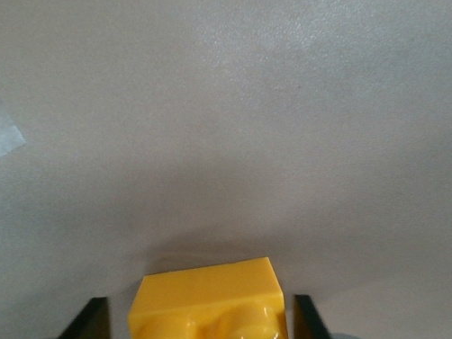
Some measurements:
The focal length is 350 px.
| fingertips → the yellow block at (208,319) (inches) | 1 |
